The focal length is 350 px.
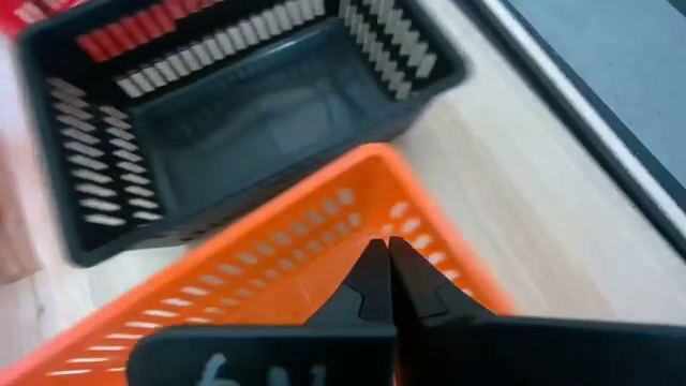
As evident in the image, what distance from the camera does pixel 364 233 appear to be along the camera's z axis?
0.182 meters

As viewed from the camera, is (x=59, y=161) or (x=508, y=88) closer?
(x=59, y=161)

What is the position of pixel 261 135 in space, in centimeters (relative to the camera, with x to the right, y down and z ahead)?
(-5.5, -3.6, 21.7)

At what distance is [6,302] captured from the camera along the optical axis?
211 millimetres

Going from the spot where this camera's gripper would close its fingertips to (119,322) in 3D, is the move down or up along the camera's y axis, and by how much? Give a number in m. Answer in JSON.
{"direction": "down", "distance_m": 0.024}

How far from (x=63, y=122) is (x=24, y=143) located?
0.144m

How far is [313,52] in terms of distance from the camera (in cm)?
22.6

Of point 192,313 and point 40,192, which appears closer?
point 192,313

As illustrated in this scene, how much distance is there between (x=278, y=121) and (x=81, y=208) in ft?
0.375

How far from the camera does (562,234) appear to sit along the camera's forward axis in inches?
7.57

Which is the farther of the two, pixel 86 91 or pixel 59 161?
pixel 86 91

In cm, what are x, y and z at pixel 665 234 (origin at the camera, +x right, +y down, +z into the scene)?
(17.2, 2.2, 18.7)

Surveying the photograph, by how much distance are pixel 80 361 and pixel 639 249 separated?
26.4 centimetres

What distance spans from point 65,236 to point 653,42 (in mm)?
1760

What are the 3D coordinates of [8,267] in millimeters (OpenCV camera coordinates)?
(-215, 47, 218)

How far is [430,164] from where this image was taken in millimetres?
212

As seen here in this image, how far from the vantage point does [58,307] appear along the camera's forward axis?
208 millimetres

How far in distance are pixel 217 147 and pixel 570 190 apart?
21.3 centimetres

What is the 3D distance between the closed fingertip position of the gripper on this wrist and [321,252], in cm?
7.4

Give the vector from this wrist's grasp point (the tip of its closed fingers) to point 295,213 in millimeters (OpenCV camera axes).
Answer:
(-29, -11, 15)

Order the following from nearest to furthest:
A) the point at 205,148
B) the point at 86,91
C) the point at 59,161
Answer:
the point at 59,161 → the point at 86,91 → the point at 205,148

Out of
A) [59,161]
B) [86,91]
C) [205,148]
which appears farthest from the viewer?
[205,148]

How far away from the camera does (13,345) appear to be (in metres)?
0.202

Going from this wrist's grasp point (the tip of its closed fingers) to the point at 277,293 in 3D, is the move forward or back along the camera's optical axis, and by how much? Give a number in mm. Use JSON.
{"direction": "forward", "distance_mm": 71}

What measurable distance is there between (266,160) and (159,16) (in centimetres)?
9.1

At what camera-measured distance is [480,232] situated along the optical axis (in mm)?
197

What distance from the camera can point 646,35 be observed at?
4.174 feet
